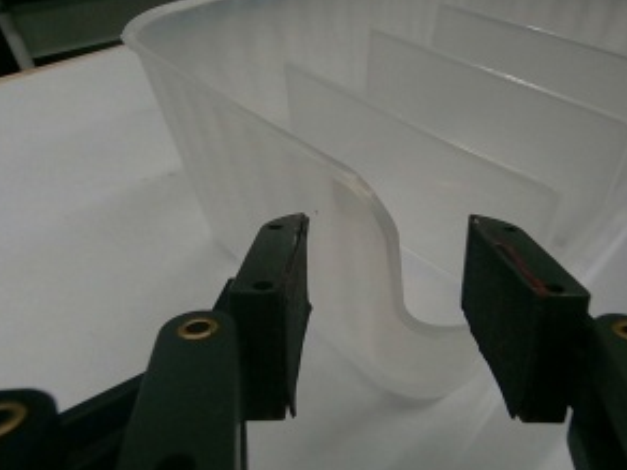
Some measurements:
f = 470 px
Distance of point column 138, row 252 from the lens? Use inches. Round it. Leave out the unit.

8

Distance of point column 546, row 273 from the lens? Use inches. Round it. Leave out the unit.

3

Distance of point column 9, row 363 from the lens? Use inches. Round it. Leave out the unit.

7

